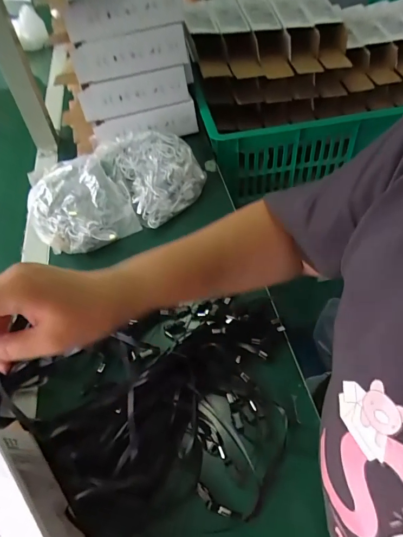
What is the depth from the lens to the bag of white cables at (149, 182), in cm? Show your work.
Edges: (123, 134), (177, 215)
Actual span parallel to the image plane ≈ 16.3 cm
Span in the image = √((177 − 123)² + (215 − 134)²) = 97 px
Focal length ≈ 360 px
Depth = focal length × actual span ÷ span in the image = 360 × 16.3 ÷ 97 = 60.5 cm
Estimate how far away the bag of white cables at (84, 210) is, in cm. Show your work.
Edges: (33, 226), (125, 186)
Actual span parallel to the image plane ≈ 16.1 cm
Span in the image = √((125 − 33)² + (226 − 186)²) = 100 px
Depth = focal length × actual span ÷ span in the image = 360 × 16.1 ÷ 100 = 58.0 cm
